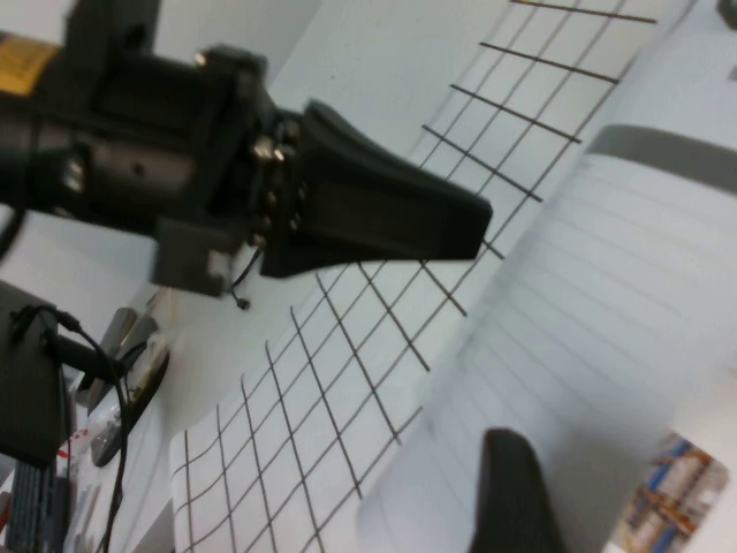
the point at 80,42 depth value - 23 cm
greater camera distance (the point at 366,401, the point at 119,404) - The point at 119,404
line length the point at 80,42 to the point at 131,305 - 102 cm
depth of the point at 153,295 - 109 cm
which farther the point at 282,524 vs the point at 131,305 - The point at 131,305
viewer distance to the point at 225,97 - 22 cm
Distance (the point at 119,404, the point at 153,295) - 27 cm
